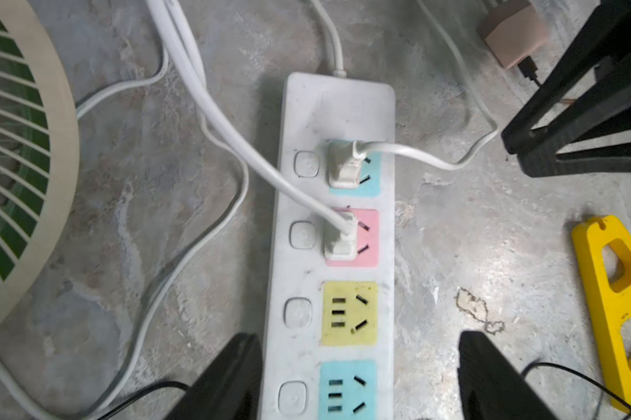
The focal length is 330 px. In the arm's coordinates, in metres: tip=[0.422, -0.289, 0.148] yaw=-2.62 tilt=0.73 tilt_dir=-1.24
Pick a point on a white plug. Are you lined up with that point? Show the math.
White plug: at (340, 244)
Spot straight below the gripper: (330, 297)
Offset right in the picture ≈ 0.005 m
Offset up in the picture ≈ 0.028 m
Picture right, in the arm's axes = (cos(yaw), sin(yaw)) = (cos(-2.62), sin(-2.62)) = (-0.867, -0.498)
Picture up, in the arm's axes = (-sin(yaw), cos(yaw)) = (0.498, -0.867)
Move = offset right * picture right + offset up * picture up = 0.005 * (-0.867, -0.498) + 0.028 * (0.498, -0.867) = (0.010, -0.027) m
Target = tip + move = (0.422, -0.289) + (0.010, -0.027) = (0.432, -0.316) m
Length of the move = sqrt(0.010^2 + (-0.027)^2) = 0.029 m
Lined up (within 0.02 m)? 0.029 >= 0.02, so no
